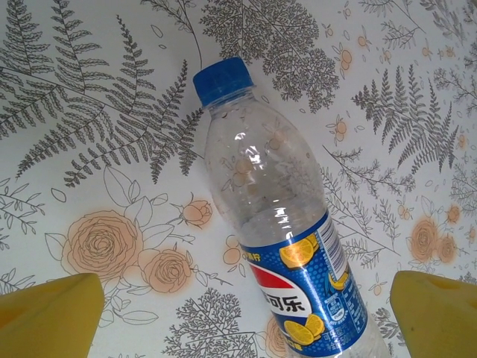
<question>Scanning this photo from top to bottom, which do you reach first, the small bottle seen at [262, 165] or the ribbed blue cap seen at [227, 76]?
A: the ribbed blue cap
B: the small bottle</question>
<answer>A</answer>
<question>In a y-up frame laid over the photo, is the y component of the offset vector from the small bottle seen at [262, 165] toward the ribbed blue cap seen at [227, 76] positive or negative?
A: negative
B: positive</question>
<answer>B</answer>
